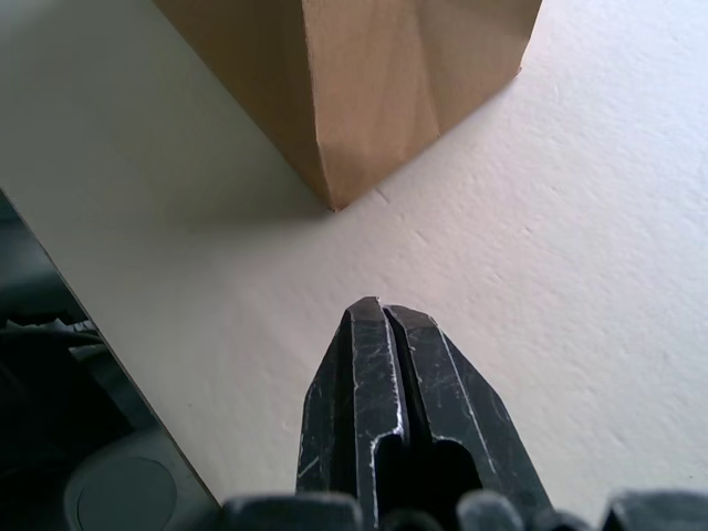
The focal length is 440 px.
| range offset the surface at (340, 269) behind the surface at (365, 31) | 4 centimeters. |
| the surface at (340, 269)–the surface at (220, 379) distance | 5 centimeters. |
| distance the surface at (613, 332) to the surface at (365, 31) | 11 centimeters. |
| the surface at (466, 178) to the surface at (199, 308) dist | 10 centimeters. |
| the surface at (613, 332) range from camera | 14 centimeters. |
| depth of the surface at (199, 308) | 15 centimeters. |
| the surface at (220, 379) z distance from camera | 14 centimeters. |
